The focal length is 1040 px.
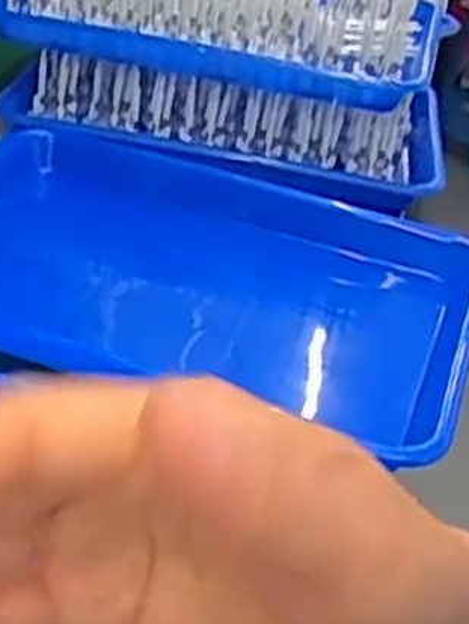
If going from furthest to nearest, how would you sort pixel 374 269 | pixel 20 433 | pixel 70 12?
1. pixel 70 12
2. pixel 374 269
3. pixel 20 433

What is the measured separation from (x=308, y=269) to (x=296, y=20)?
216 millimetres

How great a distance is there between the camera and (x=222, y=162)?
0.730 metres

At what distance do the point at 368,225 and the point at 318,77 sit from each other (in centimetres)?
11.4

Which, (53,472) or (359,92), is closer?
(53,472)

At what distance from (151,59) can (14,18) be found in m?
0.107

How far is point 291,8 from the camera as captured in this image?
2.626ft

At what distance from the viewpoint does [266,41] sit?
0.768 metres

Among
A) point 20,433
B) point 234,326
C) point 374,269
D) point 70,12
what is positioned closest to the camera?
point 20,433

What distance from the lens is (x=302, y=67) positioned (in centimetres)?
73.1

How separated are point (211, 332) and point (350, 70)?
258 mm

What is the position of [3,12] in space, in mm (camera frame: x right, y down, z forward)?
(-170, -220, 753)

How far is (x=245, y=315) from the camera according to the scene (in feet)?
2.072

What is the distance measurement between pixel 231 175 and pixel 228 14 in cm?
14.1

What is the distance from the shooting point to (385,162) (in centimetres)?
78.9

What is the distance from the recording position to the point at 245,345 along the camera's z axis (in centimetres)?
59.3

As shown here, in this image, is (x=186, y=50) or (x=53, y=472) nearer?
(x=53, y=472)

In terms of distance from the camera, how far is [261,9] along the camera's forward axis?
2.617 ft

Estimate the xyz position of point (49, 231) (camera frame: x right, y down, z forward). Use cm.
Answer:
(-13.0, -5.7, 72.2)

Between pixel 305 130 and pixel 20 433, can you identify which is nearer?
pixel 20 433

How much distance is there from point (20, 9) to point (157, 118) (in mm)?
132

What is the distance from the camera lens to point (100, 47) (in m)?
0.752

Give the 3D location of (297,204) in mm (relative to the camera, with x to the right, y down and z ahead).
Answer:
(42, -72, 700)
